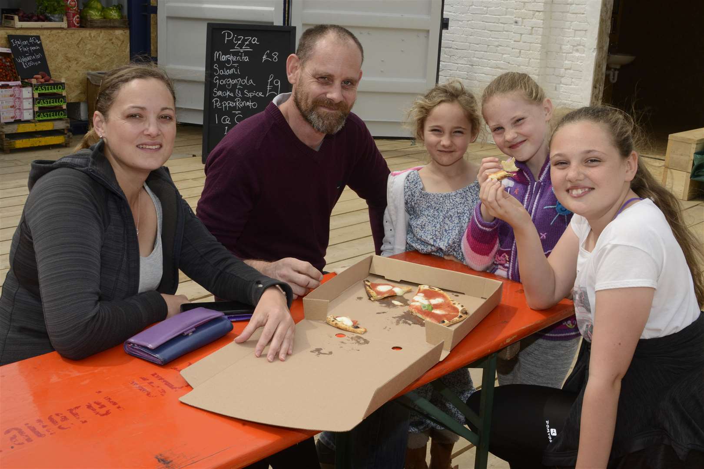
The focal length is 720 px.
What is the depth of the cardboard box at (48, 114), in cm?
697.3
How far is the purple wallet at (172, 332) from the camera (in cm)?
174.6
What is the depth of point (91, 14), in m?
7.656
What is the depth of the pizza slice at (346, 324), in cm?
187.8
